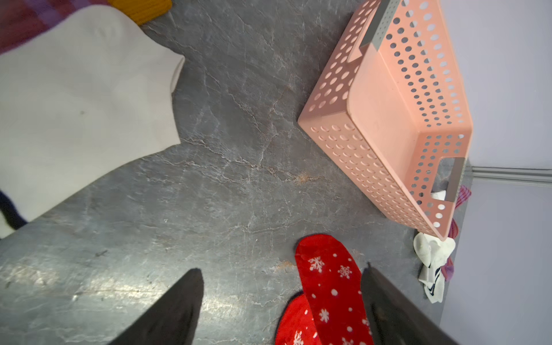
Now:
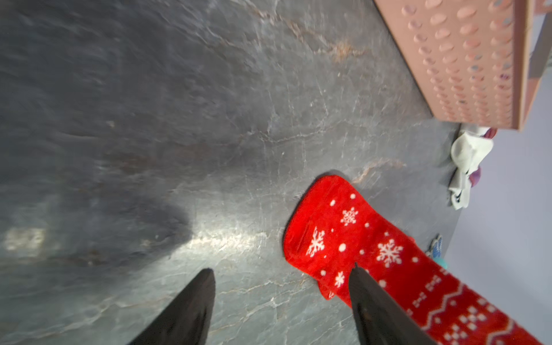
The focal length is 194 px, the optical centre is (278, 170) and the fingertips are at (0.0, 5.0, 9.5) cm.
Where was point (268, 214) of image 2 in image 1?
[241, 281]
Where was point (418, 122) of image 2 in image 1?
[371, 220]
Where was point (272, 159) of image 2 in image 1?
[249, 243]
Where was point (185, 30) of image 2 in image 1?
[211, 177]
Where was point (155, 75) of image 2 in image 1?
[191, 198]
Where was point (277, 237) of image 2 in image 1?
[245, 301]
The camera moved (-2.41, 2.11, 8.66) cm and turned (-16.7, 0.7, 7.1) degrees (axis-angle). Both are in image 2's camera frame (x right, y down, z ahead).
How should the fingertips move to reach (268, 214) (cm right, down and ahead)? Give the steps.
Match in image 1: (241, 281)
Lens distortion: small, but non-square pixels can throw off triangulation
Estimated depth ≈ 13.9 cm
Right of the camera ≈ -0.7 cm
Down from the camera ≈ 3.0 cm
From the fingertips = (right, down, depth) - fingertips = (-0.7, 3.0, 13.9) - (0.0, 5.0, 9.5) = (-0.7, -2.0, 4.4) cm
If I closed now, would that point be between the fingertips? no
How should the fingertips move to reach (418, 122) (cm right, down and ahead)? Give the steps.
Match in image 1: (371, 220)
Lens distortion: small
With the camera's turn undone = (371, 220) rotated by (16.7, -0.7, -7.1) degrees = (368, 151)
Parallax in x = 368 - 418 = -50 px
Pixels from centre = 368 - 278 = 90 px
Depth = (focal length * move right - pixels from centre * move ahead) / parallax = (194 * (-2.41) - 90 * 8.66) / (-50) = (-467.54 - 779.4) / (-50) = -1246.94 / (-50) = 24.9 cm
Right of the camera ≈ 18.0 cm
Down from the camera ≈ -5.8 cm
From the fingertips = (right, down, depth) - fingertips = (18.0, -5.8, 24.9) - (0.0, 5.0, 9.5) = (18.0, -10.8, 15.4) cm
If I closed now, would that point be between the fingertips? no
